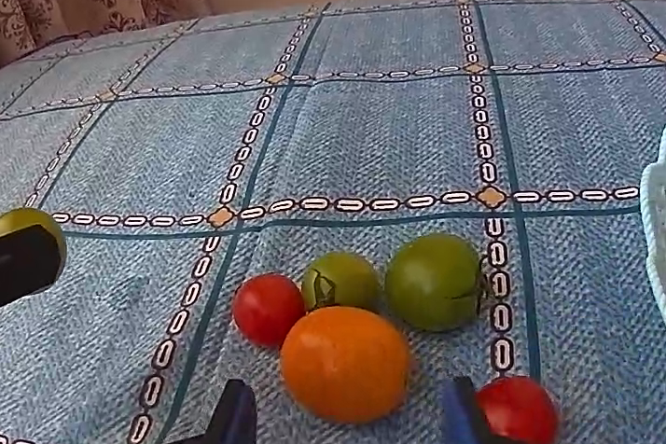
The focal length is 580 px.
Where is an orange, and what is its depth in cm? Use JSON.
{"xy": [346, 362], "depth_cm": 16.7}
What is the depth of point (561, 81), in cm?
31.5
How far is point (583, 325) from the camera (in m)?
0.195
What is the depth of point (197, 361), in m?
0.210
